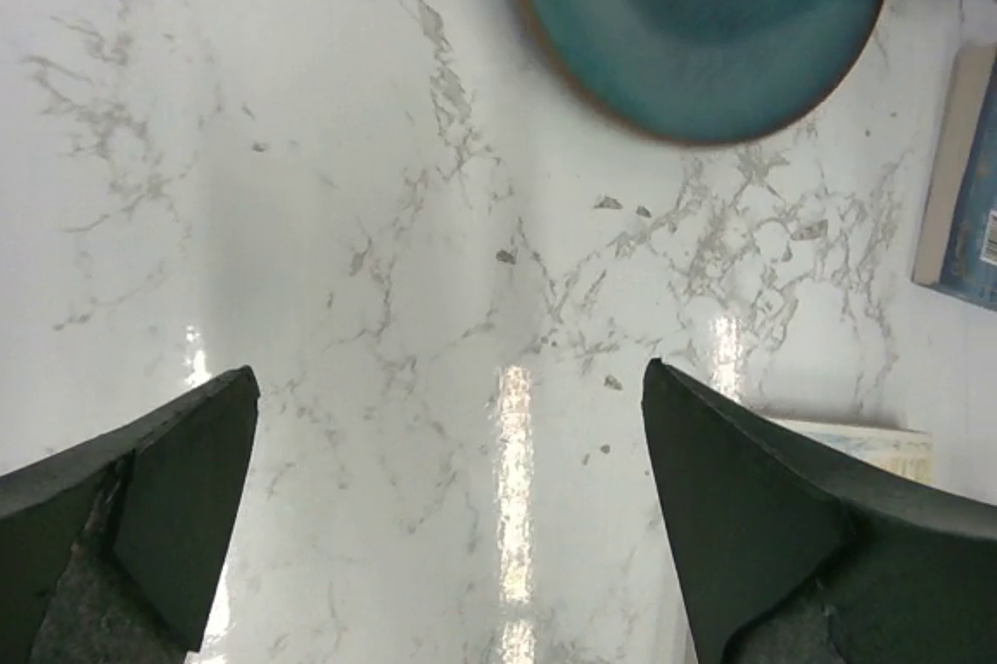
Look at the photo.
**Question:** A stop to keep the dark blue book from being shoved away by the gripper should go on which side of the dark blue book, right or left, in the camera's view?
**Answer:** right

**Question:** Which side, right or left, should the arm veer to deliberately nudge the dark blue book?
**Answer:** right

